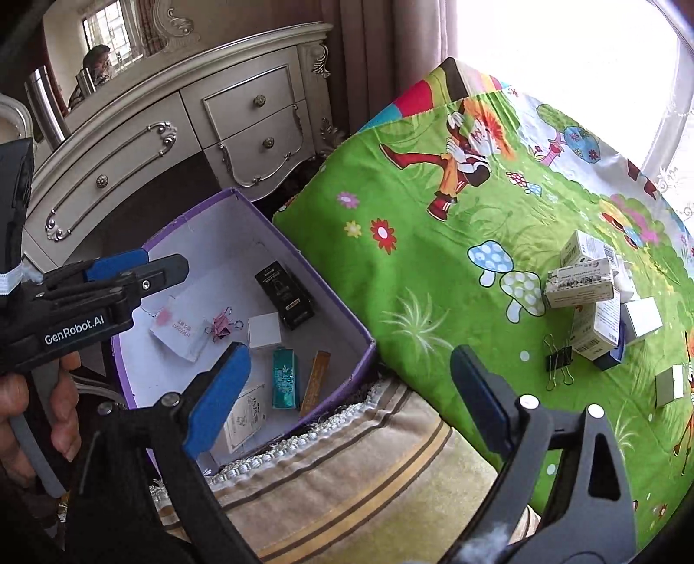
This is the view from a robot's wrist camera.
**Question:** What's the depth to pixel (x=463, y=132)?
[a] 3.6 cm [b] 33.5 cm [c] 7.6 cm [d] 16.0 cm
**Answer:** [b]

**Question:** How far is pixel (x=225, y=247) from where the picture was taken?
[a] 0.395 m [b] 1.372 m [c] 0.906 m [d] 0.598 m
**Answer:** [a]

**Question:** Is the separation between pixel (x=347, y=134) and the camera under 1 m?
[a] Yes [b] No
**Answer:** [a]

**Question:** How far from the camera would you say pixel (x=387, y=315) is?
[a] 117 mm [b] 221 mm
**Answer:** [b]

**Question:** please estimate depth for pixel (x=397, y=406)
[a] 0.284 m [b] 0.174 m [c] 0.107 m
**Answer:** [b]

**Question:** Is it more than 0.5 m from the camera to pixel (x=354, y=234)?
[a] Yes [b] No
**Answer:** [b]

